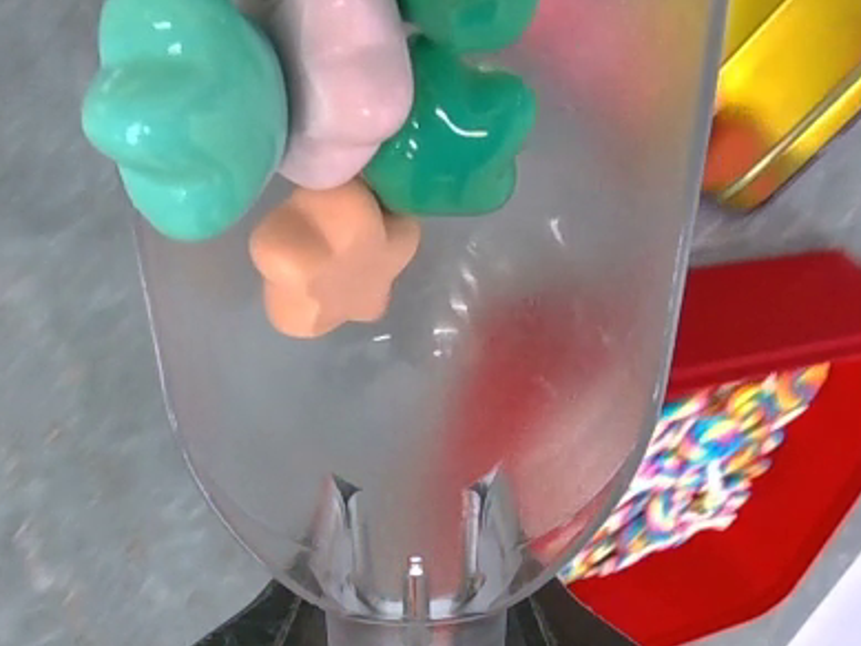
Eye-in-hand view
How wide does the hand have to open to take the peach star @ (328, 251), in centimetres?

1.7 centimetres

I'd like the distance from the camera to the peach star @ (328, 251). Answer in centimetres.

8.8 centimetres

